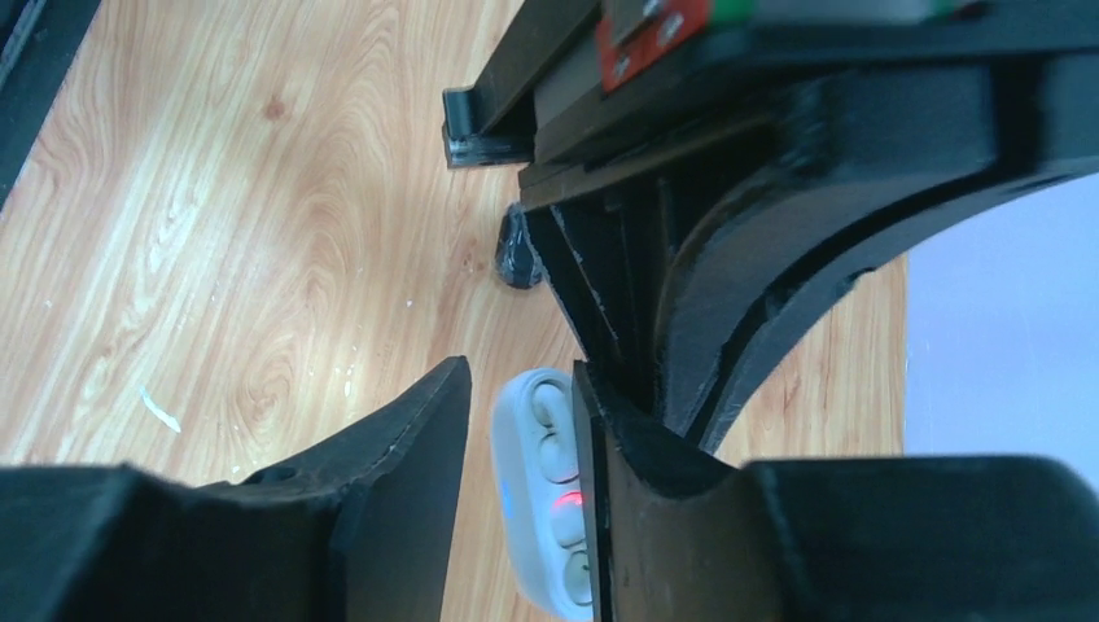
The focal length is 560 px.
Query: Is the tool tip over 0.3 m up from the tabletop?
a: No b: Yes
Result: a
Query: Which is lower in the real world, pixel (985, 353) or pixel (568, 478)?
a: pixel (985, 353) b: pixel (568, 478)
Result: a
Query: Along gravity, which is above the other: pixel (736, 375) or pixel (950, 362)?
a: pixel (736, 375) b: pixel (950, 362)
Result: a
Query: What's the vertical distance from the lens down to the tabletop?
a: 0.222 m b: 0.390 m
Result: b
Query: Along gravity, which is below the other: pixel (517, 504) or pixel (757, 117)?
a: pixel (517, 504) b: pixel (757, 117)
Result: a
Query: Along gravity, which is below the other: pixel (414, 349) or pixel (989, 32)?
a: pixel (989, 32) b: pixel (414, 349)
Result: b
